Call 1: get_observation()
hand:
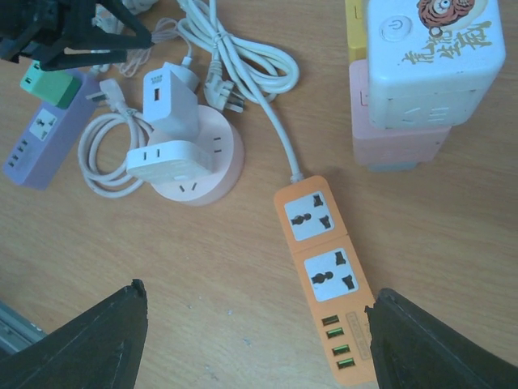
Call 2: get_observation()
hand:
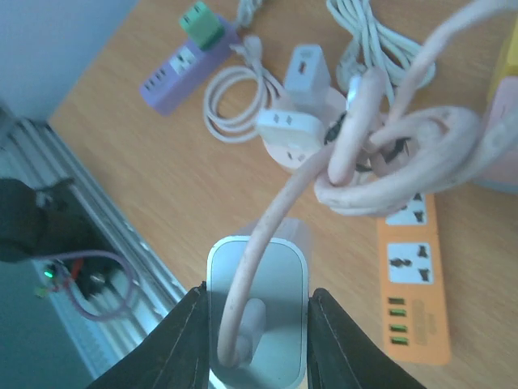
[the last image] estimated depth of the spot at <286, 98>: 362 millimeters
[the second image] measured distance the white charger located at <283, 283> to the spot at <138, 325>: 373 millimeters
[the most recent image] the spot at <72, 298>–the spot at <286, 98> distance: 382 millimeters
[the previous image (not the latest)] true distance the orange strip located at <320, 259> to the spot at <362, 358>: 75 millimeters
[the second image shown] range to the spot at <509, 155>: 216 millimeters
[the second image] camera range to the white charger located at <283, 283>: 82 millimeters
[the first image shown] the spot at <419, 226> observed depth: 262 millimeters
